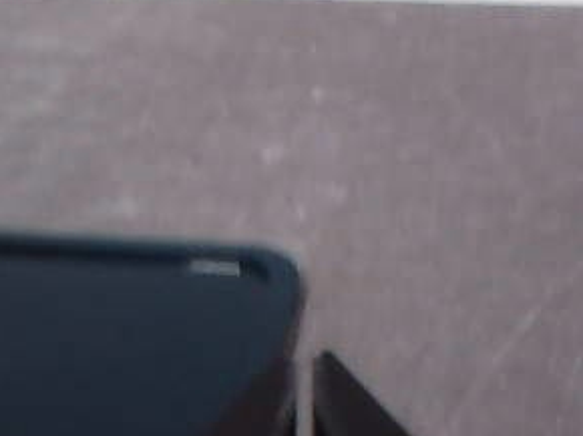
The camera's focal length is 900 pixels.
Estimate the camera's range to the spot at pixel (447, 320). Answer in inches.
14.5 inches
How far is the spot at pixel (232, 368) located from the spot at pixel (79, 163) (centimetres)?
19.3 centimetres
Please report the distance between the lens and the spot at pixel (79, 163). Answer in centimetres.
48.7 centimetres
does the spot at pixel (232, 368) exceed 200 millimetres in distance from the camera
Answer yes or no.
yes
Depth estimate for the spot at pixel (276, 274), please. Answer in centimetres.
38.4 centimetres
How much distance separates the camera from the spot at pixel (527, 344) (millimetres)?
356 millimetres
